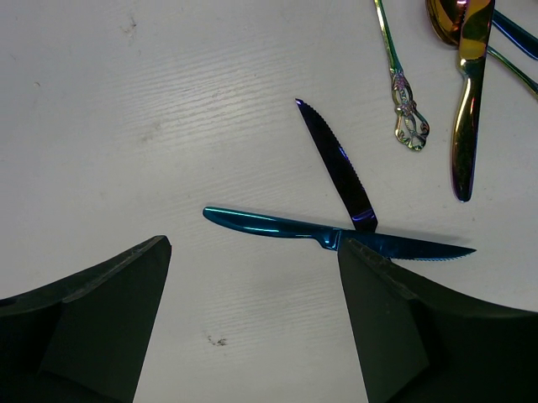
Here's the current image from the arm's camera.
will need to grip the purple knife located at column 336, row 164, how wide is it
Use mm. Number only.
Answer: 18
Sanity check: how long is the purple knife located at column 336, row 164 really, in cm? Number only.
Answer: 11.1
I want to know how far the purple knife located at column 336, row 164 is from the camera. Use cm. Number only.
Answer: 26.0
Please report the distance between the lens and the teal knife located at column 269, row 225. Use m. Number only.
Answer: 0.269
